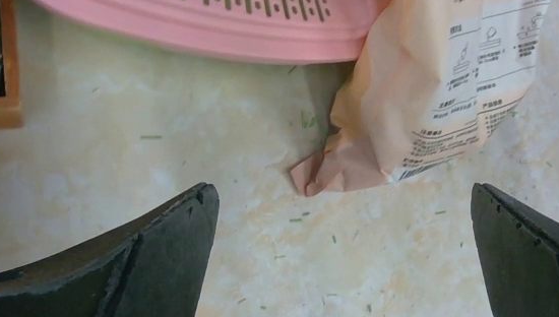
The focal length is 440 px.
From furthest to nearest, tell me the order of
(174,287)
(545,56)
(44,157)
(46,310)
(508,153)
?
(545,56)
(508,153)
(44,157)
(174,287)
(46,310)

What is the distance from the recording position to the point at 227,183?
0.348 meters

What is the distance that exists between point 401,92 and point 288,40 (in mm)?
84

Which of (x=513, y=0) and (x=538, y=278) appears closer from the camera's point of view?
(x=538, y=278)

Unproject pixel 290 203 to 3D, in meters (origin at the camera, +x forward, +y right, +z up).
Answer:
(0.367, 0.010, -0.037)

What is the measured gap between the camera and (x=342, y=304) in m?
0.371

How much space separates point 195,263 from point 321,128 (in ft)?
0.888

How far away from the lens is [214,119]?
1.155 feet

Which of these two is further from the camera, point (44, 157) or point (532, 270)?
point (44, 157)

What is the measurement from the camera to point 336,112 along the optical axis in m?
0.358

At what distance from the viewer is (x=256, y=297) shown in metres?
0.343

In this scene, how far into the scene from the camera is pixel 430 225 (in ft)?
1.394

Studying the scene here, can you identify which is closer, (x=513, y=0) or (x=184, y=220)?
(x=184, y=220)

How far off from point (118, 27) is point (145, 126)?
0.305 feet

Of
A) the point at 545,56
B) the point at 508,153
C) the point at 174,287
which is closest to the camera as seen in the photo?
the point at 174,287

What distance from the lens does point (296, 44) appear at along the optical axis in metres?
0.295

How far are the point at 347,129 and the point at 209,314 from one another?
0.170 metres

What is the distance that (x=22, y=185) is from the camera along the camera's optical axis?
0.295 m

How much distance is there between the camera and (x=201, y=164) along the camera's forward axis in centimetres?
34.3

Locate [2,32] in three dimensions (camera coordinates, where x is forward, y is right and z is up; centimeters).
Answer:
(26.0, -15.0, 7.0)

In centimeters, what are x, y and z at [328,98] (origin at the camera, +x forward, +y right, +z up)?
(40.0, 4.6, 5.6)

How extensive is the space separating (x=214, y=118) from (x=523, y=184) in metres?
0.379
